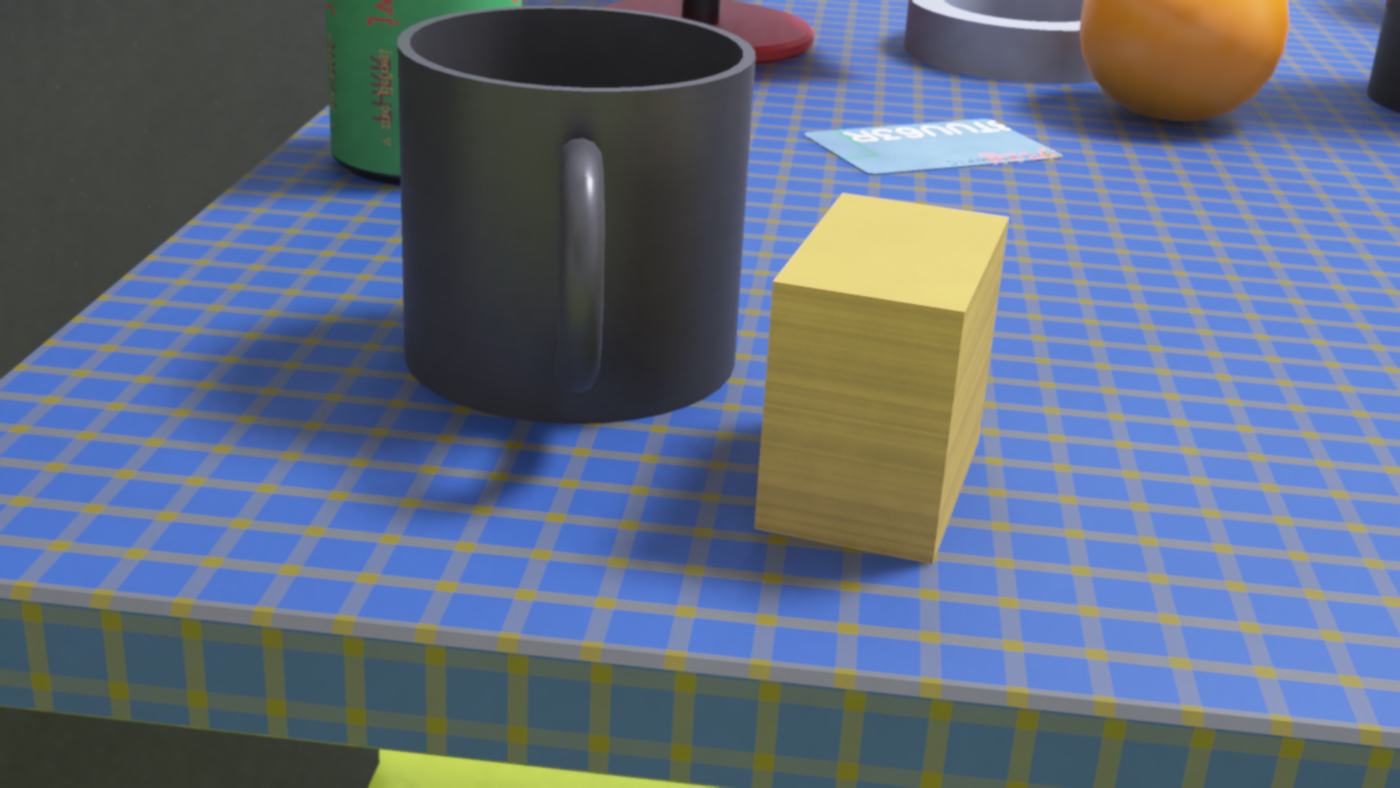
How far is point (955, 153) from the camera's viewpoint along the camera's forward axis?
0.645 meters

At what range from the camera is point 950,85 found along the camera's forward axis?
2.437 feet

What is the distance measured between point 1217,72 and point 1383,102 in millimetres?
127

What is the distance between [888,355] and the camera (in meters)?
0.349

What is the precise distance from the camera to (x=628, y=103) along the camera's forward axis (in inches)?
15.20

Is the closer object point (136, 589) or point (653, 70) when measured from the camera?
point (136, 589)

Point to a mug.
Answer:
[508,209]

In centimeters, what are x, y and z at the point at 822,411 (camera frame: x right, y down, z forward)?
(2.6, 0.4, 35.8)

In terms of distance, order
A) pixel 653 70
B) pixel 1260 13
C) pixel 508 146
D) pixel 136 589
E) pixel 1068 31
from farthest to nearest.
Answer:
1. pixel 1068 31
2. pixel 1260 13
3. pixel 653 70
4. pixel 508 146
5. pixel 136 589

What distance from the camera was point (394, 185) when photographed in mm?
578

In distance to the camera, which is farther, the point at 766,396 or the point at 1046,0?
the point at 1046,0

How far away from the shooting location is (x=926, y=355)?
0.346 metres

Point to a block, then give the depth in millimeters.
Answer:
(878,374), 351 millimeters

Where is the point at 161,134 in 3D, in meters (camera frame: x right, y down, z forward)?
(-0.261, -0.126, 0.823)

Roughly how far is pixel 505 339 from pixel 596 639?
10.3cm

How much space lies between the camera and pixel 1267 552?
37.7 cm

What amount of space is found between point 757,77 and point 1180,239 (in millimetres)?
233

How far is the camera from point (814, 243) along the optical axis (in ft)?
1.222

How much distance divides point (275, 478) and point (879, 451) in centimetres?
13.6
